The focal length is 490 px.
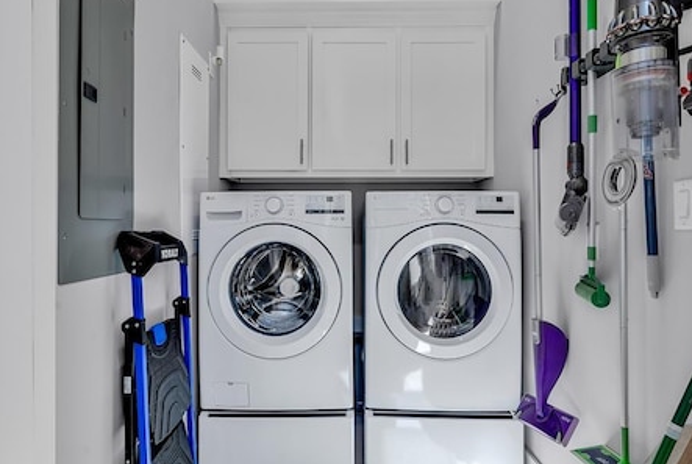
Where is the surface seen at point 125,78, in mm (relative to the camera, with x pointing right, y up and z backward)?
(-621, 431, -1360)

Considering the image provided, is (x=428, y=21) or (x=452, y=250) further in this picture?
(x=428, y=21)

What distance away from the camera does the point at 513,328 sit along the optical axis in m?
2.09

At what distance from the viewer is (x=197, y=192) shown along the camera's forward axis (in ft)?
7.10

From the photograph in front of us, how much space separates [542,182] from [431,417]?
1.08m

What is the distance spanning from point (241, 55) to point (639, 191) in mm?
2012

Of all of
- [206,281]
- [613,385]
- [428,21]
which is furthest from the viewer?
[428,21]

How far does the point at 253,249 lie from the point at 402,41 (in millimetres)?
1387

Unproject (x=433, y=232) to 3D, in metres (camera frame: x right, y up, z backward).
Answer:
(0.36, 0.00, -2.08)

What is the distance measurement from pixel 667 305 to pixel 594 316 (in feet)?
1.29

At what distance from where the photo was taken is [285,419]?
2070 mm

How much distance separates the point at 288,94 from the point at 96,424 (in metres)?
1.87

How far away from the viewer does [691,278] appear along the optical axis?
1.19 metres

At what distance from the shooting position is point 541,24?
6.65ft

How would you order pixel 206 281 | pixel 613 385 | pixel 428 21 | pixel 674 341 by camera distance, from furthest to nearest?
pixel 428 21, pixel 206 281, pixel 613 385, pixel 674 341

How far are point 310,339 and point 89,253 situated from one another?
1076mm

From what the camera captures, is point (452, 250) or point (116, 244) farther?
point (452, 250)

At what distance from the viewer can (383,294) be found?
2.09 meters

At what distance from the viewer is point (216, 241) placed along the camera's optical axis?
2.07 meters

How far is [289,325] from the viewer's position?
2.11 metres

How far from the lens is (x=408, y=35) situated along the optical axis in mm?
2610

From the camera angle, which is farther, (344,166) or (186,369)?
(344,166)

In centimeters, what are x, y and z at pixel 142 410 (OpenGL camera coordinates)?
(-55, -48, -131)
